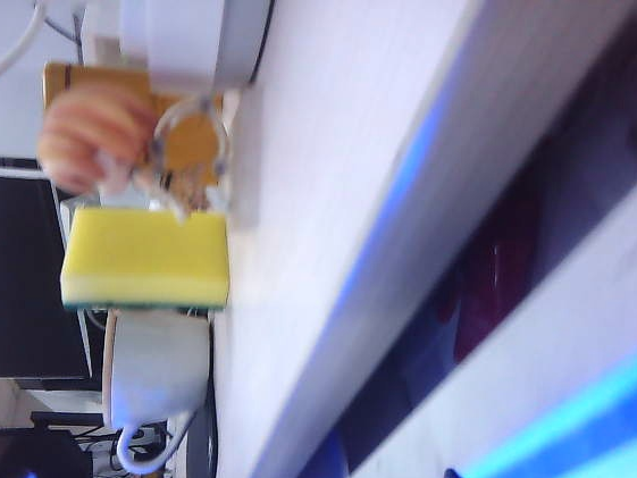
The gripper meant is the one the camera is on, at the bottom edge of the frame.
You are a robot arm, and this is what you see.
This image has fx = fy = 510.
**Question:** Is the sponge leftward or rightward of the gripper?
**Answer:** Left

**Question:** Along the approach axis, how far is the sponge ahead of the jaws?
**Answer:** 216 mm

